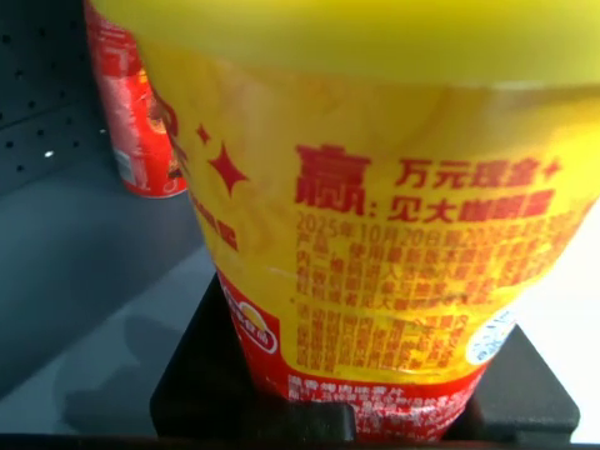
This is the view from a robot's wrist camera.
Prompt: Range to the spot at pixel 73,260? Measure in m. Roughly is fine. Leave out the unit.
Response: 0.30

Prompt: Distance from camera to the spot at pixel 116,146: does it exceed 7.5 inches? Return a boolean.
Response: true

